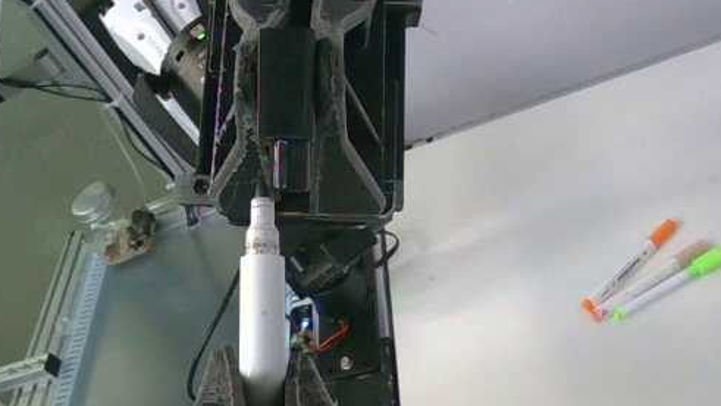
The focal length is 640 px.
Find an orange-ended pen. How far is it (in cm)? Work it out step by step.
Position in the image: (668, 227)
Opposite edges: (585, 310), (674, 222)
Size in pixels = sqrt((674 - 585)^2 + (310 - 222)^2) = 125 px
Actual size: about 12.5 cm
Distance from the camera = focal length * actual size / size in pixels = 640 * 12.5 / 125 = 64.0 cm
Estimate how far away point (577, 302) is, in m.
0.613
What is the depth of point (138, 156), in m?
0.997
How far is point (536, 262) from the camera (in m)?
0.661
